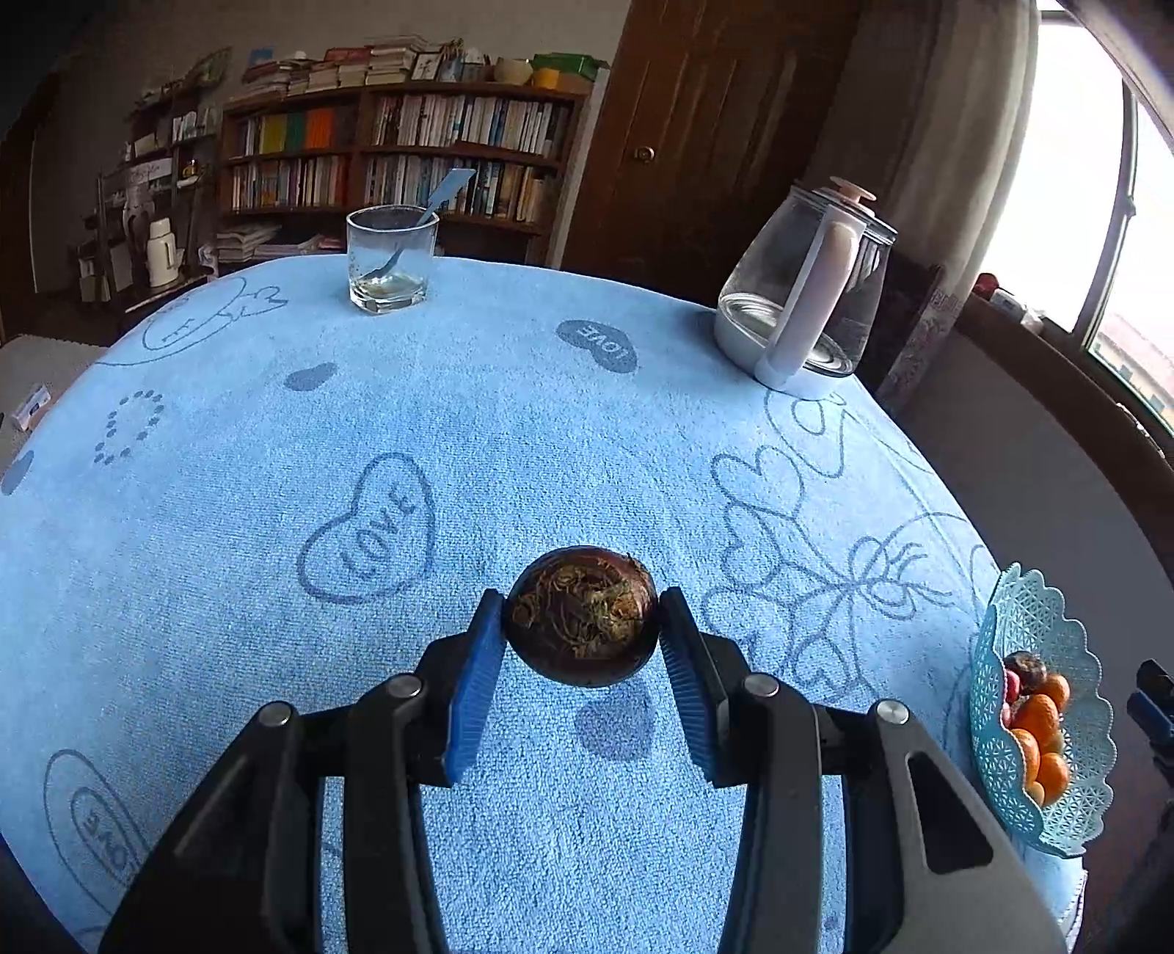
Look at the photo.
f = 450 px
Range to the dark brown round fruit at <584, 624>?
Along the camera's viewing axis, the dark brown round fruit at <584, 624> is 0.106 m out.

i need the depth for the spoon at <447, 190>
The distance between the lens and the spoon at <447, 190> is 0.251 m.

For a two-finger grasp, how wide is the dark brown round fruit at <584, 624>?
Side to side, the width of the dark brown round fruit at <584, 624> is about 0.040 m.

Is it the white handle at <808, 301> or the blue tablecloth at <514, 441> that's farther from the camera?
Of the pair the white handle at <808, 301> and the blue tablecloth at <514, 441>, the one farther out is the white handle.

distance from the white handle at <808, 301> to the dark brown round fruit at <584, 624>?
Going straight from the white handle at <808, 301> to the dark brown round fruit at <584, 624> covers 0.289 m.

